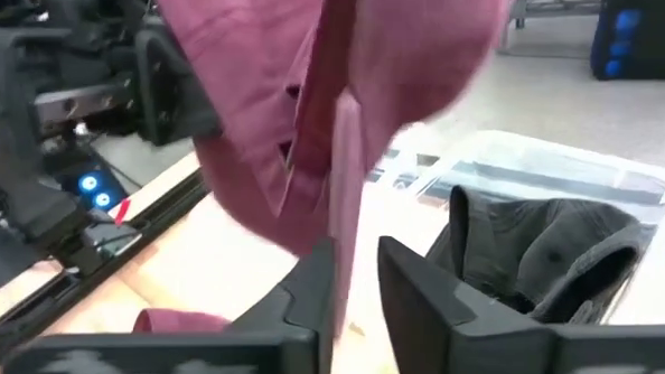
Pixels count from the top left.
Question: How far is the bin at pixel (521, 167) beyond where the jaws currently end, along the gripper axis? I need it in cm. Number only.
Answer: 26.3

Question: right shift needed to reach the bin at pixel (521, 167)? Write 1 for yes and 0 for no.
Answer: 1

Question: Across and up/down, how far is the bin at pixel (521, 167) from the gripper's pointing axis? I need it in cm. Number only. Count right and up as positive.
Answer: 18.7, -4.9

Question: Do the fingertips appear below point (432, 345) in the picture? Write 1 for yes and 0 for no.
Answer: 0

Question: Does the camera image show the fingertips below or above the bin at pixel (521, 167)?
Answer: below

